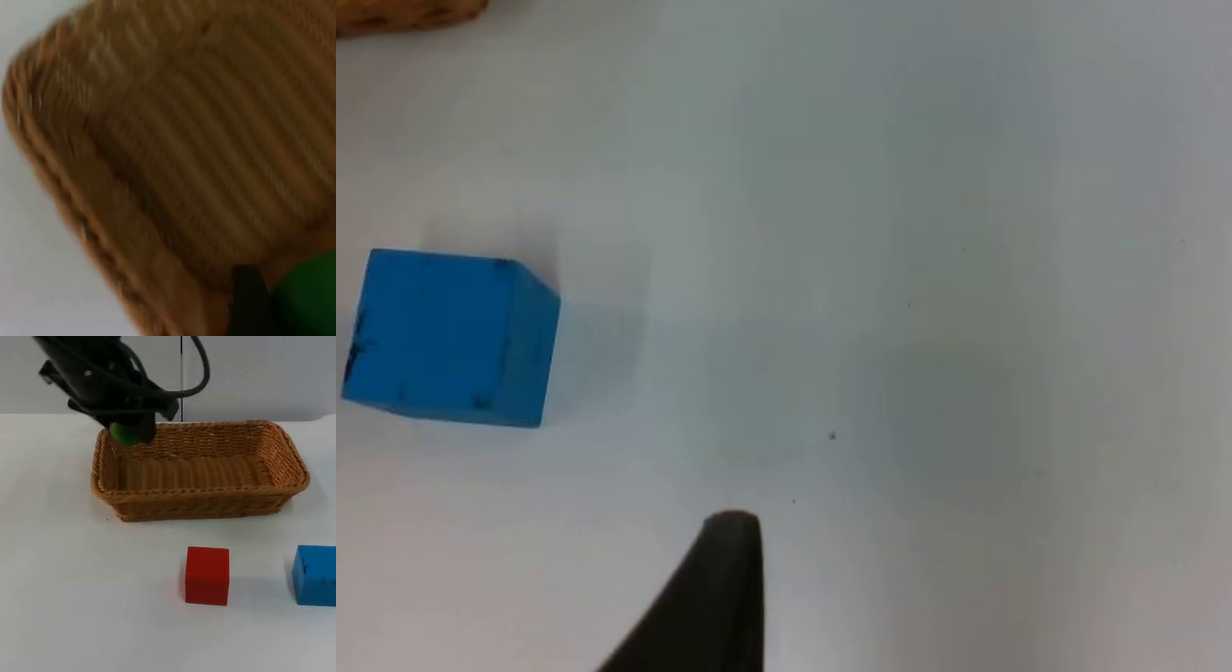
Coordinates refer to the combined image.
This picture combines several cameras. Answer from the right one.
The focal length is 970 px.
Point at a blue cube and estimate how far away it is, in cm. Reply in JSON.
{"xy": [446, 339], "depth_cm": 30.8}
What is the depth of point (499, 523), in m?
0.34
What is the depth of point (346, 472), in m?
0.35
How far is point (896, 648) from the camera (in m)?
0.33
